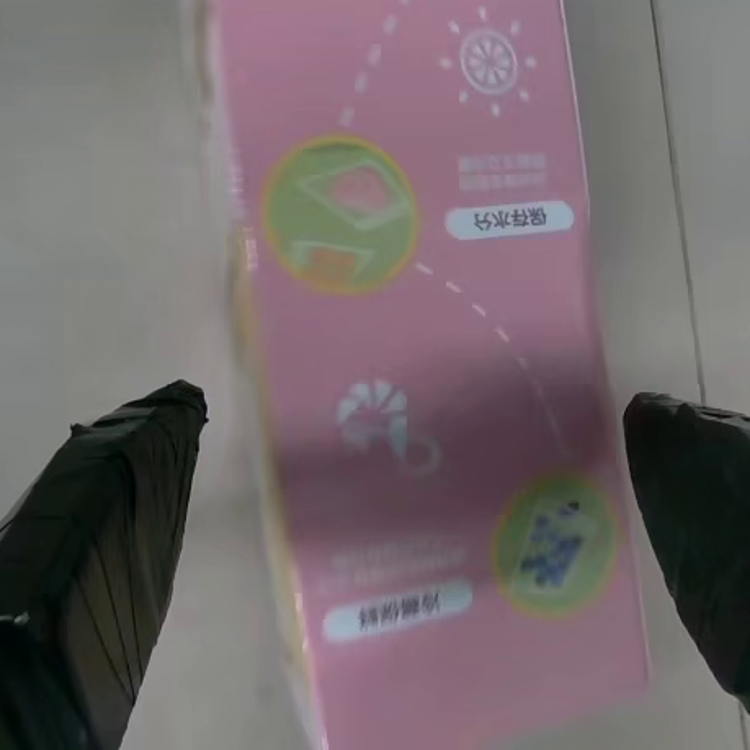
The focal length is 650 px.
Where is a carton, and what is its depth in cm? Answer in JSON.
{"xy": [420, 324], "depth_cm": 9.0}
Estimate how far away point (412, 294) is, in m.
0.090
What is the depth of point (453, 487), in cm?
9.1
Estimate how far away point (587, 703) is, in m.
0.095
